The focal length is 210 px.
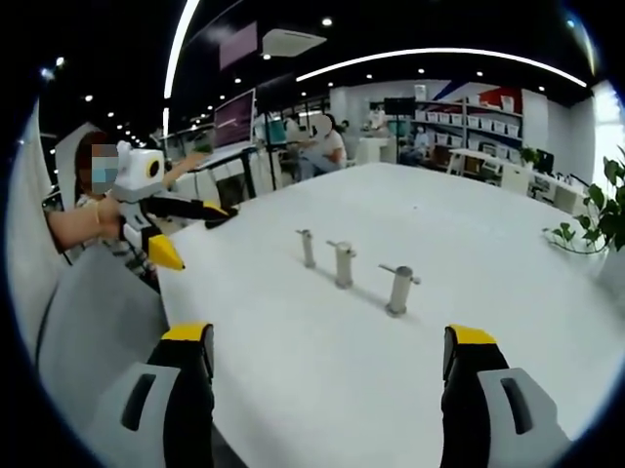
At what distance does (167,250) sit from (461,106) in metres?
5.72

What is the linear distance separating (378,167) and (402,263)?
2.772ft

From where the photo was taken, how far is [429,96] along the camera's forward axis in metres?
4.09

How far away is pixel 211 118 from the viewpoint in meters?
4.43

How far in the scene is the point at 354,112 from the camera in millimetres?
5283

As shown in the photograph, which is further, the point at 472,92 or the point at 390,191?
the point at 472,92

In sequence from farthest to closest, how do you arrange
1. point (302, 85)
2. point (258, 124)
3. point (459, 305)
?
1. point (302, 85)
2. point (258, 124)
3. point (459, 305)

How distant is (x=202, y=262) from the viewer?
363mm

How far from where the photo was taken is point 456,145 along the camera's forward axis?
12.778 ft

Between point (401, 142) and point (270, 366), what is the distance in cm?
474.9

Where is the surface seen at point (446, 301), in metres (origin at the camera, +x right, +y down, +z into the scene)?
(0.168, 0.088, 0.236)

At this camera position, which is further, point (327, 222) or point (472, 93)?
point (472, 93)

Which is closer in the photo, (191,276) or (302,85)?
(191,276)

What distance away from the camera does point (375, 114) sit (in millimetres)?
4208

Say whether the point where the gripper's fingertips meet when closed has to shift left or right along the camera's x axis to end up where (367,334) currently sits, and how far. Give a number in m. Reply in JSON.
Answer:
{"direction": "right", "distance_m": 0.046}

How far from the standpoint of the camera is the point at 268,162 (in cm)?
215.2

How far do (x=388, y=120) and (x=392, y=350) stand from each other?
4.97 meters

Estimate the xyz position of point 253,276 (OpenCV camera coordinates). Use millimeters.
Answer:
(-114, 64, 321)

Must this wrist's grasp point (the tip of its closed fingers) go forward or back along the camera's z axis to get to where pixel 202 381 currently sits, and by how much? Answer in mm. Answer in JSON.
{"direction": "back", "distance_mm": 71}

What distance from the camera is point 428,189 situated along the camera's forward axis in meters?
0.67

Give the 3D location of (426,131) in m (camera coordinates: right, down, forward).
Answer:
(2.662, -2.754, 4.360)

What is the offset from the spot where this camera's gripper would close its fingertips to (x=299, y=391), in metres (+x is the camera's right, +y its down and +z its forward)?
(-0.027, 0.086, 0.032)

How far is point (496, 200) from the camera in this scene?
1.859ft

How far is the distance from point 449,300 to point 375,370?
14.5cm

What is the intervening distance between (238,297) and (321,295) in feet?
0.40

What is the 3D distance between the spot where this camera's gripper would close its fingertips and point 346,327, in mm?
112

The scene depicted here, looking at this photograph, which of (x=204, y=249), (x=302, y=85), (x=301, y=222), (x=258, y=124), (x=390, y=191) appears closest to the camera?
(x=204, y=249)
